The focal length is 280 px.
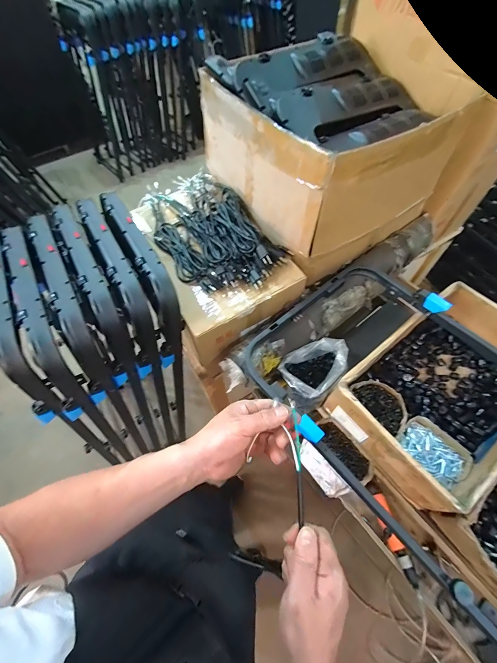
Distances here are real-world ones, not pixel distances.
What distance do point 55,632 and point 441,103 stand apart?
138.8cm

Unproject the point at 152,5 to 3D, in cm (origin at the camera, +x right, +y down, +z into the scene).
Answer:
(-62.5, -212.6, 184.6)

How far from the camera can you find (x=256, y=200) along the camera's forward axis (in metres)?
0.801

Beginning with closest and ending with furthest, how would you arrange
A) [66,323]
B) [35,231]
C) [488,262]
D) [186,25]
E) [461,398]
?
[66,323]
[35,231]
[461,398]
[488,262]
[186,25]

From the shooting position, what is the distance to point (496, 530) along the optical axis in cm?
62.4

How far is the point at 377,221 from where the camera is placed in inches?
31.05

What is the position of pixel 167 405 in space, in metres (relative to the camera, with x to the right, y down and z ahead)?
(-0.296, 0.269, 1.031)

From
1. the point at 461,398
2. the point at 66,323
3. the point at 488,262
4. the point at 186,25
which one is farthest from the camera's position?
the point at 186,25

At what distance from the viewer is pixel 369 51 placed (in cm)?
86.7

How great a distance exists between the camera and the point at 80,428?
0.926 meters

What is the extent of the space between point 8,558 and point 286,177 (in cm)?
77.9

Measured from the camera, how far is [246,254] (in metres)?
0.769

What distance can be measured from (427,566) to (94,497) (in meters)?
0.553

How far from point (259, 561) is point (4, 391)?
5.846 ft

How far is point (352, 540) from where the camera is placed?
1347 millimetres

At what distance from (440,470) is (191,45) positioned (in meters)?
2.928

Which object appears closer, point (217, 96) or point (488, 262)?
point (217, 96)

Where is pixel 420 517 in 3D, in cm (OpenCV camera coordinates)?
(44.0, 47.5, 72.4)

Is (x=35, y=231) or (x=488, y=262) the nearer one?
(x=35, y=231)

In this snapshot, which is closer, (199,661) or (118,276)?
(199,661)

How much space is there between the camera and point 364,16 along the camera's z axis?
82.7 cm

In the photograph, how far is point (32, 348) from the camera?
23.00 inches

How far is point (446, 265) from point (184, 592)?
6.679ft
